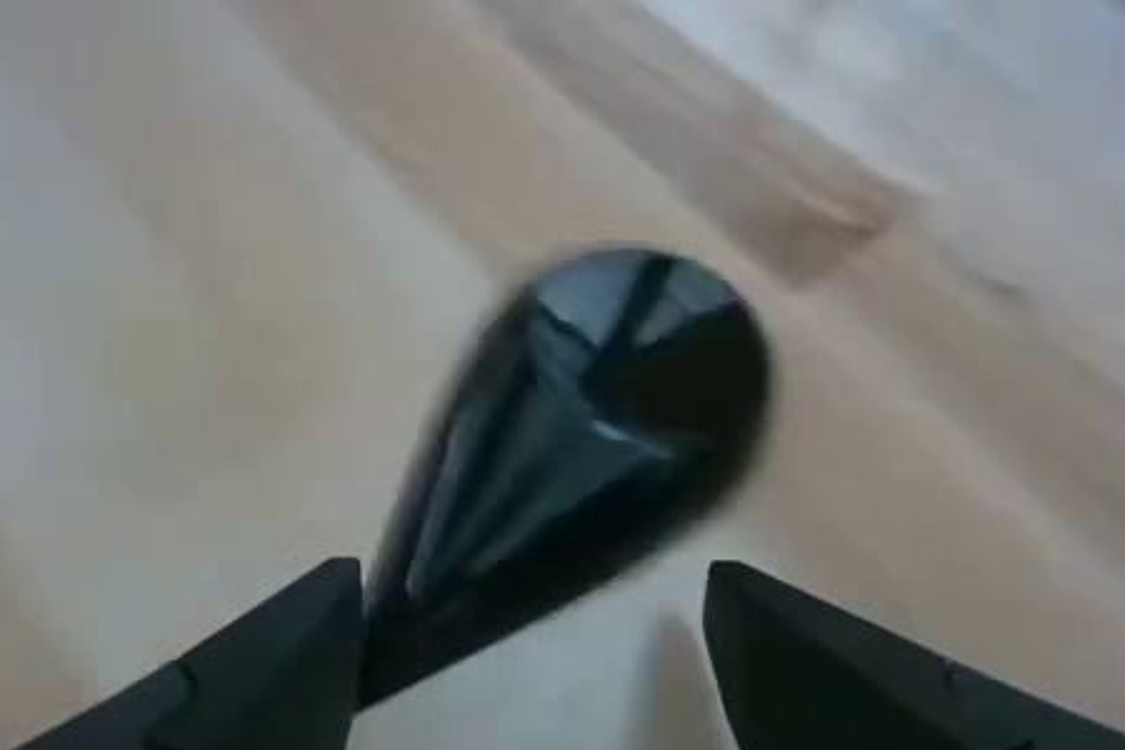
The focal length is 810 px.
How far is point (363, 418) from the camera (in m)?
0.131
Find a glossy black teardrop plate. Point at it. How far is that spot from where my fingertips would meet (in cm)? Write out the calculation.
Where the fingertips would meet: at (537, 589), depth: about 10.9 cm
Glossy black teardrop plate: at (596, 428), depth: about 13.1 cm
Forward = object depth - fingertip depth = 13.1 - 10.9 = 2.2 cm
Right of the fingertips: about 1.2 cm
Down from the fingertips: about -2.2 cm
Total distance = sqrt(forward^2 + right^2 + down^2) = sqrt(2.2^2 + 1.2^2 + (-2.2)^2) = 3.3 cm
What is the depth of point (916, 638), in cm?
12.0
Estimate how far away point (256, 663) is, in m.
0.074
